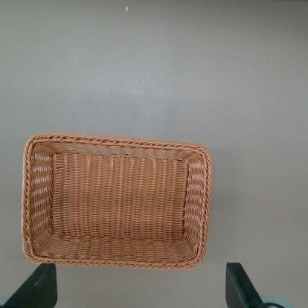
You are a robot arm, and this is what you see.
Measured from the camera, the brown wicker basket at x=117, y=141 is 0.529 metres away.
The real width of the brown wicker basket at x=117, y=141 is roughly 0.241 metres.
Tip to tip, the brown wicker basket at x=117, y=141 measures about 0.343 metres.
